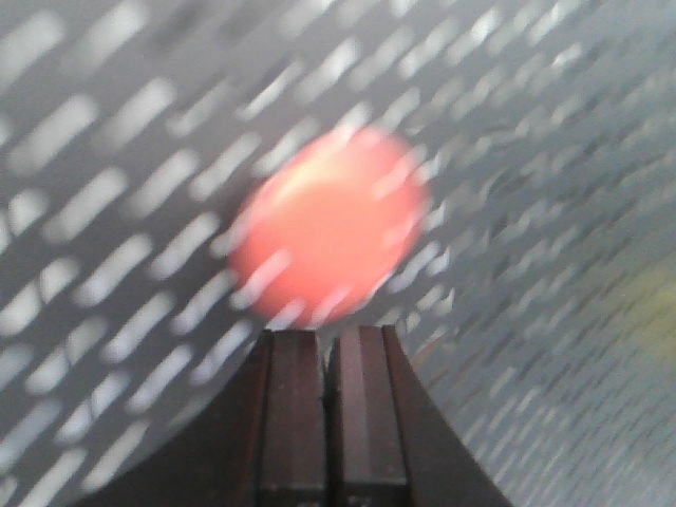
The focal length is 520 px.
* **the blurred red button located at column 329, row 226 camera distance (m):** 0.136
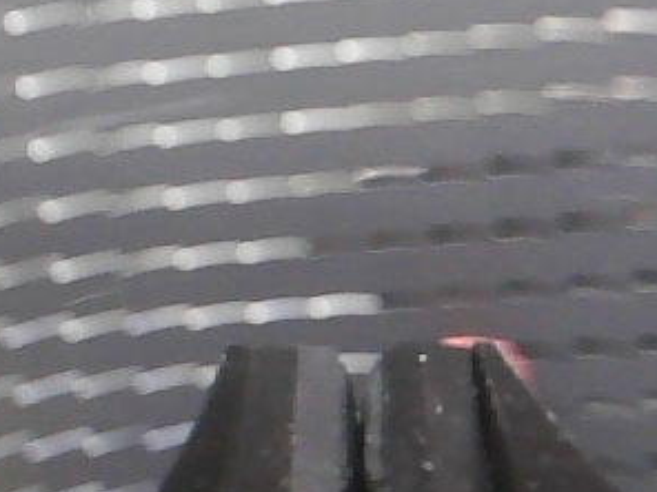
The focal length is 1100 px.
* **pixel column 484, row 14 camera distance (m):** 0.264
